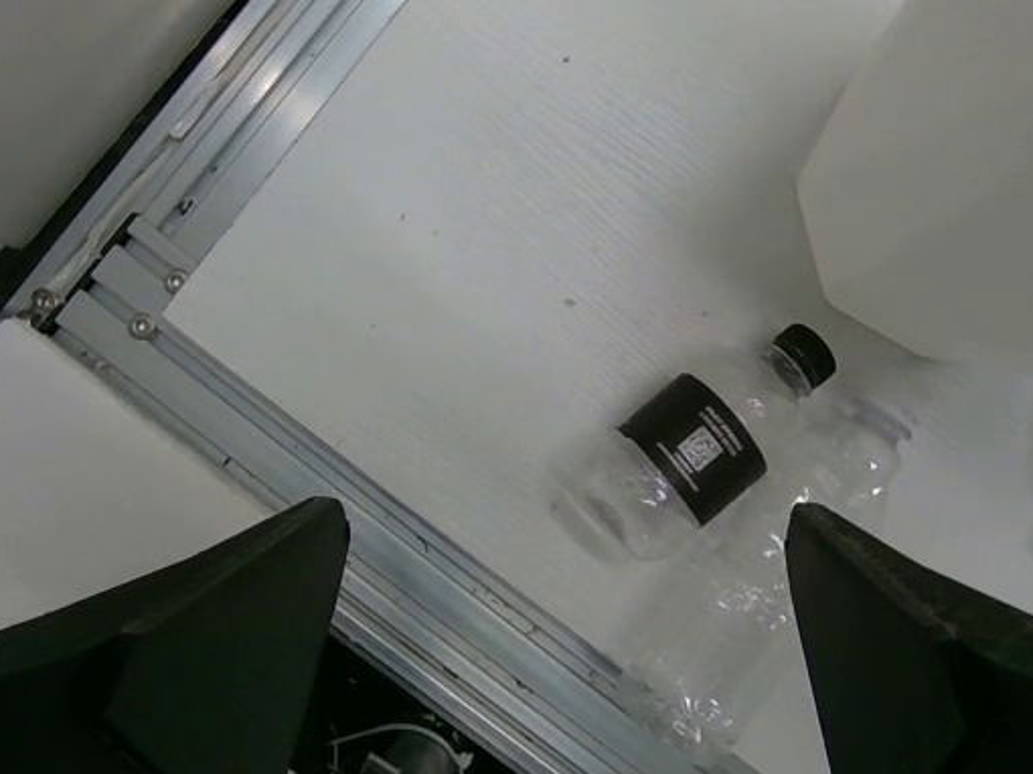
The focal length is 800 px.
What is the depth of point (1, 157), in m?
0.366
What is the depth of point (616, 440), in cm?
37.1
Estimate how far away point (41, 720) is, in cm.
7.0
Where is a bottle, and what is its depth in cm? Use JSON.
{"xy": [701, 440], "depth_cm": 35.5}
